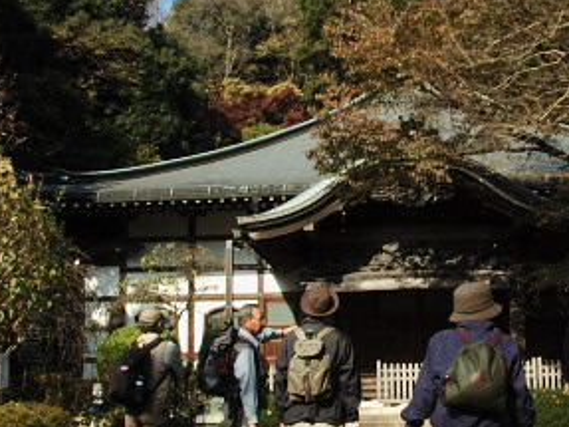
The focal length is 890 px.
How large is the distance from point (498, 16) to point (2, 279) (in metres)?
8.18

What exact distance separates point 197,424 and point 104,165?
15.3 metres

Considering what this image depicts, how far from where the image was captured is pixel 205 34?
43.5m

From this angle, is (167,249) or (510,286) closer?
(510,286)

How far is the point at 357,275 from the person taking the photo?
15.8 m

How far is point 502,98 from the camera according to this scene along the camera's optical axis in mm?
11176

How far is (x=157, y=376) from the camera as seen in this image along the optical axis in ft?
27.0

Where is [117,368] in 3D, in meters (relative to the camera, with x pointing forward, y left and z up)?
(8.14, 1.46, -1.38)

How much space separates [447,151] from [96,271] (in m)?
9.21

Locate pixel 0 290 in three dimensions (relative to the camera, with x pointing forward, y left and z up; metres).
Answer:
(13.96, 4.16, -1.17)

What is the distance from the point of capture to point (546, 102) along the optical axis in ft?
36.2

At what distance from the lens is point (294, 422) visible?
264 inches

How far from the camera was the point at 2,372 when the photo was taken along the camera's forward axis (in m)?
12.1

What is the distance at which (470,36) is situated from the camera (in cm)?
1157

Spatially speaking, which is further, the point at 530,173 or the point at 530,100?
the point at 530,173

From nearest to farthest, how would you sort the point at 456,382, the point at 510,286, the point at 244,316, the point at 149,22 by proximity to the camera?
1. the point at 456,382
2. the point at 244,316
3. the point at 510,286
4. the point at 149,22

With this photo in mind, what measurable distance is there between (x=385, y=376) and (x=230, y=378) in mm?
8676

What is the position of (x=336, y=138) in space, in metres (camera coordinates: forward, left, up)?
(12.52, -0.73, 1.05)

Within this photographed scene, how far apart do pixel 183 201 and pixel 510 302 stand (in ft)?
21.2

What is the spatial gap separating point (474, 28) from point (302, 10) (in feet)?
86.4

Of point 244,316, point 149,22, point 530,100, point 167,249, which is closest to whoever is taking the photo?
point 244,316

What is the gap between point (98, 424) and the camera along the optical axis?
53.7ft

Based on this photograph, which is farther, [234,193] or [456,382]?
[234,193]
